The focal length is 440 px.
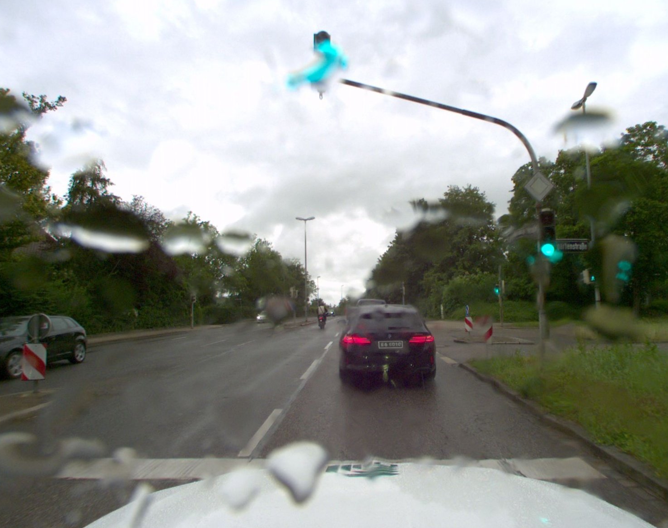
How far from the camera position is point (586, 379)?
5363 millimetres

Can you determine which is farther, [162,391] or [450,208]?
[450,208]

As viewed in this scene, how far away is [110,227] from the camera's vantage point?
25973mm

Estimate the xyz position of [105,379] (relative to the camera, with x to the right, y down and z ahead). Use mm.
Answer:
(-3932, 1995, 7654)

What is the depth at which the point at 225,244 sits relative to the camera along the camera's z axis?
60572 mm

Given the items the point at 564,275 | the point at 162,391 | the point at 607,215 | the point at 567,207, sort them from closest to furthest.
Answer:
the point at 162,391, the point at 607,215, the point at 567,207, the point at 564,275

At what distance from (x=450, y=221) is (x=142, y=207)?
30.7 metres

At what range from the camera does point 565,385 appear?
18.4 feet

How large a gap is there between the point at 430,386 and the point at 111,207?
26232mm

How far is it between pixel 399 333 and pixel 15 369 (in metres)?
6.31

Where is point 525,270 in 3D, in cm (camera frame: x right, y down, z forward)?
(1645, 60, 3677)

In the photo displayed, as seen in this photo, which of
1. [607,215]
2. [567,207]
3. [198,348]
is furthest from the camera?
[567,207]

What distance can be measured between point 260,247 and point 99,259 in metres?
45.7

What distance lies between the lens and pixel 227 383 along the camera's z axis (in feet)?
27.8

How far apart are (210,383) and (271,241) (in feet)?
219

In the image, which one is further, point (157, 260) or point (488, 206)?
point (488, 206)

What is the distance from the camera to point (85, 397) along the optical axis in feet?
24.5

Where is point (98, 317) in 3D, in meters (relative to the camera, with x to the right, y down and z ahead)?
(-12.68, 2.91, 24.25)

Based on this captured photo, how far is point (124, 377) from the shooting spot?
9606 millimetres

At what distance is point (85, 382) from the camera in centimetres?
753

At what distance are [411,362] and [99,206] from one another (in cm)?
2513

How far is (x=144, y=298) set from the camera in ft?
98.8

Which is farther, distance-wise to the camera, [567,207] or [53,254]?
[567,207]
